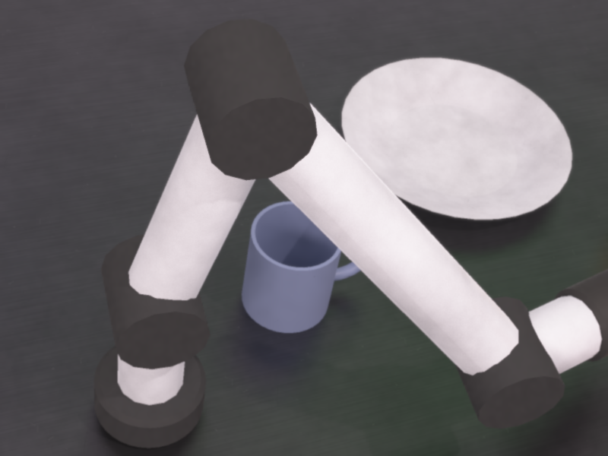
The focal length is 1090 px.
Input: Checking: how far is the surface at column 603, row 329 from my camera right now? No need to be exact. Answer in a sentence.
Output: Measured from the camera, the surface at column 603, row 329 is 768mm away.
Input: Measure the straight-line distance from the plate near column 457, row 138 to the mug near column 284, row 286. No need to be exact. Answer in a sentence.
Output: The direct distance between the plate near column 457, row 138 and the mug near column 284, row 286 works out to 310mm.
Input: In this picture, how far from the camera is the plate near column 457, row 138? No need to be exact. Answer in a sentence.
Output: By my estimate, the plate near column 457, row 138 is 1072mm from the camera.
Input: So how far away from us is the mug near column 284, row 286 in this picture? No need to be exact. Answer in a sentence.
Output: From where the picture was taken, the mug near column 284, row 286 is about 846mm away.
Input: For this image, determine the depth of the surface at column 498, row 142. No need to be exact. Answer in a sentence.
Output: The surface at column 498, row 142 sits 1076mm from the camera.
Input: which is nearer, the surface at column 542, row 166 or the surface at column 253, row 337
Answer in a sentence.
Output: Checking the surface at column 542, row 166 against the surface at column 253, row 337, the one with less depth is the surface at column 253, row 337.
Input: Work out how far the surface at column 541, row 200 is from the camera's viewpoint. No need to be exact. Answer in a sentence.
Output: The range from the camera to the surface at column 541, row 200 is 1000mm.
